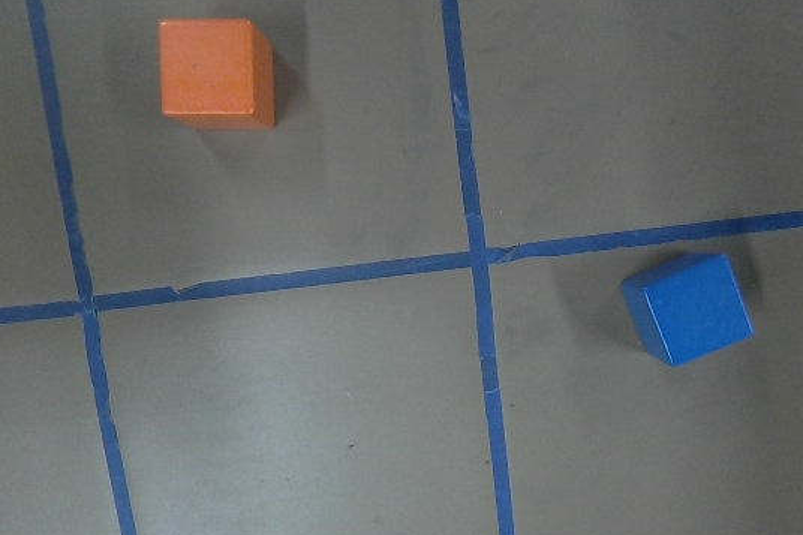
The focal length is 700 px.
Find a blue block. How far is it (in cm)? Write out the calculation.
Position in the image: (686, 304)
Edges: (636, 328), (738, 287)
Apparent size = sqrt((738 - 636)**2 + (328 - 287)**2) = 110 px
Physical size ~ 6.1 cm
Distance = focal length * physical size / apparent size = 700 * 6.1 / 110 = 38.8 cm
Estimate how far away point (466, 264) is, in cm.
42.9
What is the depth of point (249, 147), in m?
0.419
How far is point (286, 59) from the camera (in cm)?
41.1
